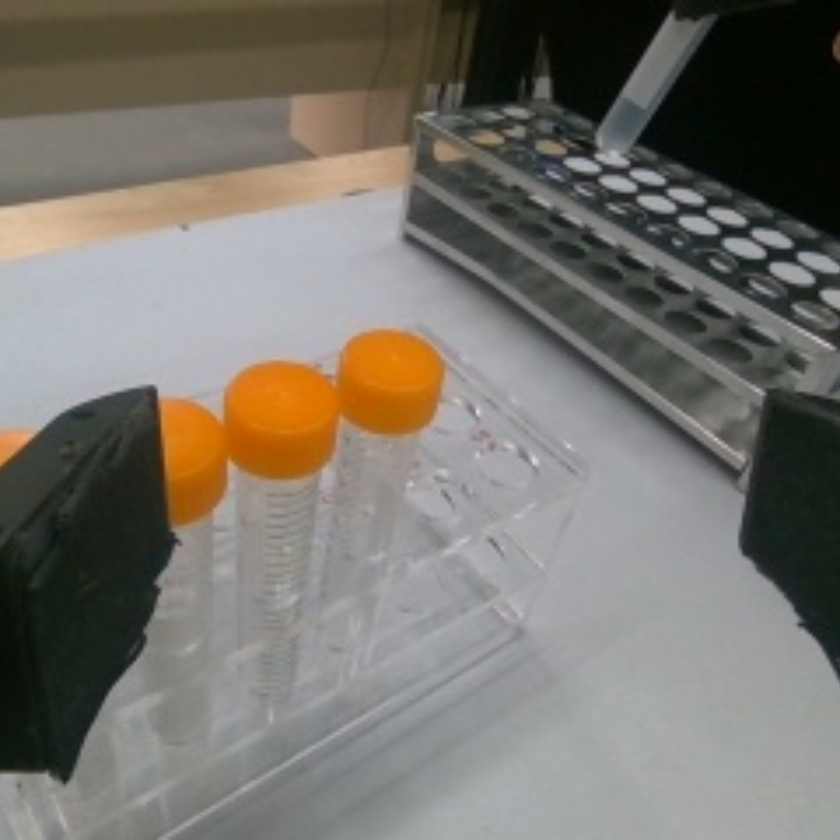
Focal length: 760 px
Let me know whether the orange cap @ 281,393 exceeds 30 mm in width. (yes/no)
No
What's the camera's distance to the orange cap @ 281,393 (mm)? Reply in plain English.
It's 136 mm away.
